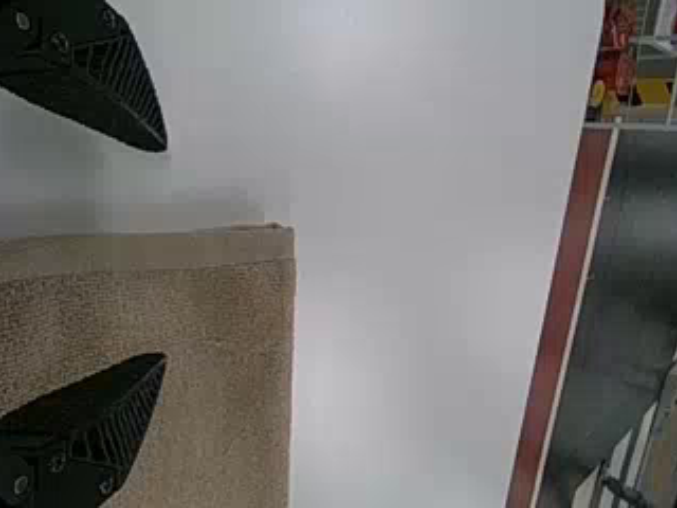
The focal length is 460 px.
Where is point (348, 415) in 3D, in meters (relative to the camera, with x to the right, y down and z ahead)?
(0.007, 0.116, 0.329)

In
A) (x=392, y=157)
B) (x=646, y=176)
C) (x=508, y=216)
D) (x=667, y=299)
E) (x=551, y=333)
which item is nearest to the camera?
(x=392, y=157)

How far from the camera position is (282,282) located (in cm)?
25.0

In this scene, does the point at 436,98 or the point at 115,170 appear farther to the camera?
the point at 436,98

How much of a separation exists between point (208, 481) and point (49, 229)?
0.164 m

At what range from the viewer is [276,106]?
22.9 cm

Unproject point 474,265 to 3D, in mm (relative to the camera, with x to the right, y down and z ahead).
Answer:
(117, 10, 393)

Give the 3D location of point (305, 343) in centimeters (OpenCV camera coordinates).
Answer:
(-2.0, 5.6, 28.4)

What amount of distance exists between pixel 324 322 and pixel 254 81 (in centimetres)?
14.8

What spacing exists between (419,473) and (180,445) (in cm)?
25.8

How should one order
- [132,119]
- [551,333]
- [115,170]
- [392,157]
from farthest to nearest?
[551,333] → [392,157] → [115,170] → [132,119]

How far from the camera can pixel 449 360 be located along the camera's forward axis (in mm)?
404

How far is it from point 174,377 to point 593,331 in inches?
140.49

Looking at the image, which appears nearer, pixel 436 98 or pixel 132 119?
pixel 132 119

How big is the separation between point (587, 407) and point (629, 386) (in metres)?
1.079

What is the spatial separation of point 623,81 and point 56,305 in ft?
5.210

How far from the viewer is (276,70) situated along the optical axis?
0.224m

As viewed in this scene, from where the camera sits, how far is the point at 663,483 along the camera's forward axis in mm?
6516

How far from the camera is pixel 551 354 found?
282.9 centimetres

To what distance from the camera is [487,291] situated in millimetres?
419

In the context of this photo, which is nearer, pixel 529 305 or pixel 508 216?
pixel 508 216

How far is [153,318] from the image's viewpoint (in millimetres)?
215

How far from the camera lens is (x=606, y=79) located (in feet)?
4.303
